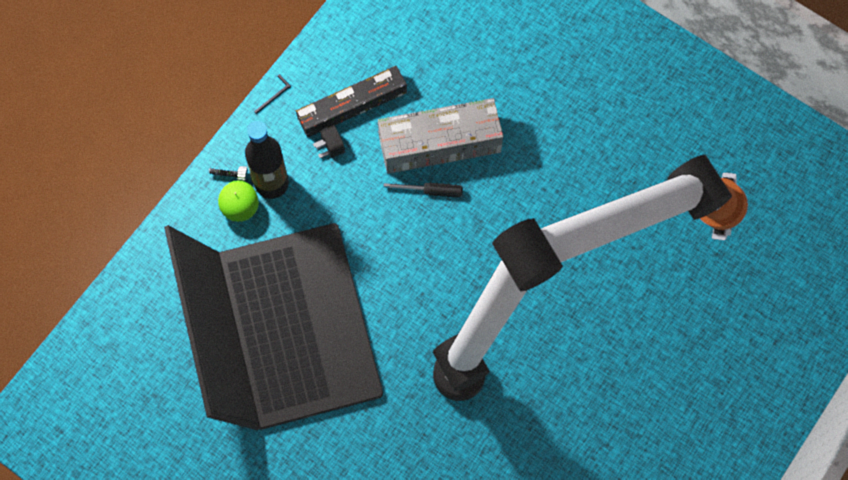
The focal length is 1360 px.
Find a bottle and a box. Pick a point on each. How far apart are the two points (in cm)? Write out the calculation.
Bottle: pixel (265, 162), depth: about 217.9 cm
Box: pixel (351, 101), depth: about 234.0 cm
Offset across the image: about 17.2 cm
Depth offset = 234.0 - 217.9 = 16.1 cm
Distance = sqrt(offset across the image^2 + depth offset^2) = sqrt(17.2^2 + 16.1^2) = 23.6 cm
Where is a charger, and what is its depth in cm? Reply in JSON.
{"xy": [330, 143], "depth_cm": 231.8}
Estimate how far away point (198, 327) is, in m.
2.078
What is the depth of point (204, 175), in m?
2.335
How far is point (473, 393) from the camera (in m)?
2.187
